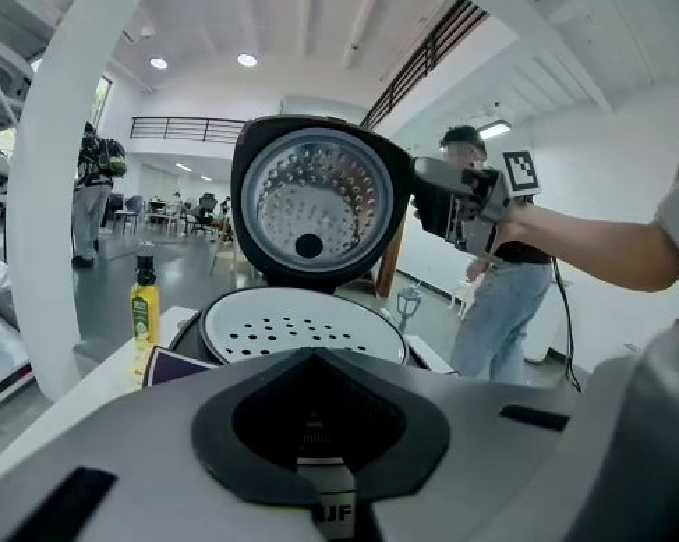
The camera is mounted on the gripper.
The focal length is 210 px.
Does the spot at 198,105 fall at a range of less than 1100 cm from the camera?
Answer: Yes.
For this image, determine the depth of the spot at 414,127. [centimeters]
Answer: Roughly 256.8 cm.
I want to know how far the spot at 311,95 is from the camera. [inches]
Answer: Roughly 206.7 in.
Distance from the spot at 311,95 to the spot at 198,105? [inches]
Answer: Roughly 145.3 in.
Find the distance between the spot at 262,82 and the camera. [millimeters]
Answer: Roughly 4758 mm.
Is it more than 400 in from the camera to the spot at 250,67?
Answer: No.
